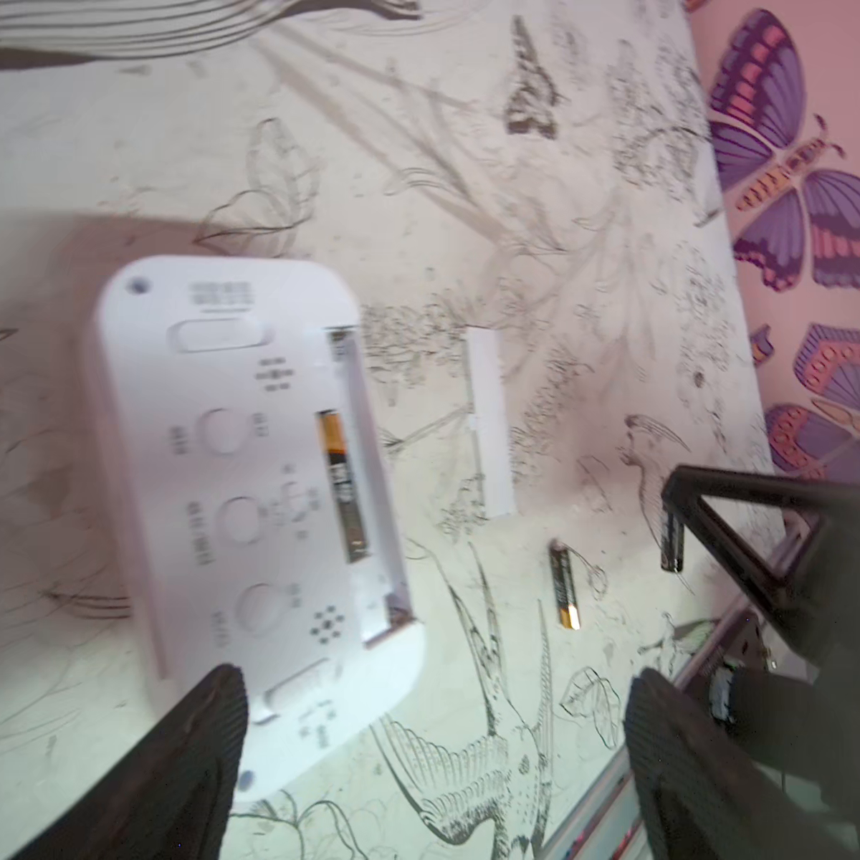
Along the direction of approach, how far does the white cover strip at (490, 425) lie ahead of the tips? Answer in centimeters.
16.8 cm along the approach axis.
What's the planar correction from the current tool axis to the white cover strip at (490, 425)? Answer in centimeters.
To line the gripper up with the white cover strip at (490, 425) in its own frame, it should move 2.7 cm to the right and 3.0 cm down.
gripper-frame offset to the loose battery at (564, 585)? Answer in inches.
The hand-frame displacement from the fingertips to the loose battery at (564, 585) is 2.9 in to the right, 4.7 in down and 5.9 in forward.
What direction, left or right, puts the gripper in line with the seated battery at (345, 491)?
Looks like left.
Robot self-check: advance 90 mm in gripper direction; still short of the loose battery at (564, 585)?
yes
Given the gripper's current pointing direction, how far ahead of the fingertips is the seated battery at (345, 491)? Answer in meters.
About 0.061 m.
